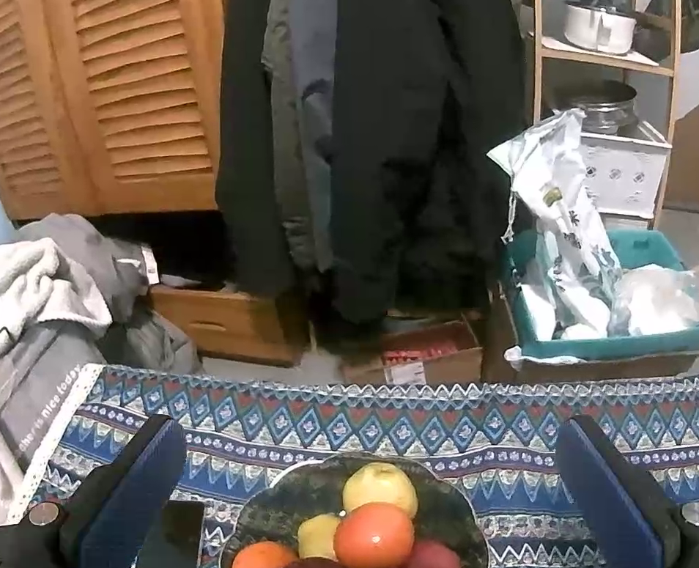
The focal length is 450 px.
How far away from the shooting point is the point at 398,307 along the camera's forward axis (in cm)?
99.9

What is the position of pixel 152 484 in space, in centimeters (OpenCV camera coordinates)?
(-4.6, 4.6, 8.9)

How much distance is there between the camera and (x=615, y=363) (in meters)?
0.59

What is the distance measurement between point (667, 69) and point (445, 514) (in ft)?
2.72

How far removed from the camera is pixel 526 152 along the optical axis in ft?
1.84

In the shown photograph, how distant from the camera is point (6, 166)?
83.5 centimetres

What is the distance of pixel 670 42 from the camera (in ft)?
1.95

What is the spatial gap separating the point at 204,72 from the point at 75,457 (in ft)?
1.94

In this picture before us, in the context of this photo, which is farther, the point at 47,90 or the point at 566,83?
the point at 566,83

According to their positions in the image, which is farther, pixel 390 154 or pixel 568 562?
pixel 390 154

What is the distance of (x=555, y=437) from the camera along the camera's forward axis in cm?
43.9

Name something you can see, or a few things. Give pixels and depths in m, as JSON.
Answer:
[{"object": "orange-red round fruit", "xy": [375, 536], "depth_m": 0.304}, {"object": "louvred wooden wardrobe", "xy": [78, 12], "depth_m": 0.590}, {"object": "black phone", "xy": [171, 564], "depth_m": 0.372}, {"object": "teal crate", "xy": [613, 322], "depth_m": 0.623}, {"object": "smaller yellow fruit", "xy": [316, 534], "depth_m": 0.359}, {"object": "yellow-green apple", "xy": [381, 489], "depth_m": 0.365}]

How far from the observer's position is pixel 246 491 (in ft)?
1.49

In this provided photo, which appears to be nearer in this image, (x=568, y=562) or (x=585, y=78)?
(x=568, y=562)

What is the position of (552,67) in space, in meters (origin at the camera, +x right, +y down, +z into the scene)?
(0.465, -0.504, 0.881)

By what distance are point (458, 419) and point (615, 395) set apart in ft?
0.65

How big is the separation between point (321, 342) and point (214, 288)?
11.28 inches

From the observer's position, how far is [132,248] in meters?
0.96
